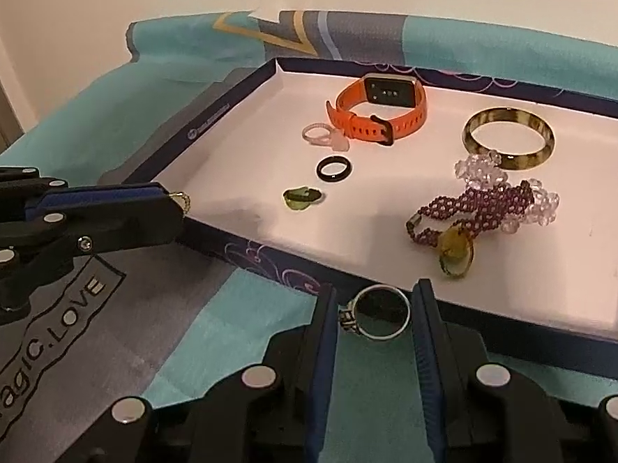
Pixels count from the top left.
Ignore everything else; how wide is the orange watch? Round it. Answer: 0.07 metres.
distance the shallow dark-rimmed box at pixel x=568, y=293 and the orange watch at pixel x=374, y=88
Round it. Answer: 0.21 metres.
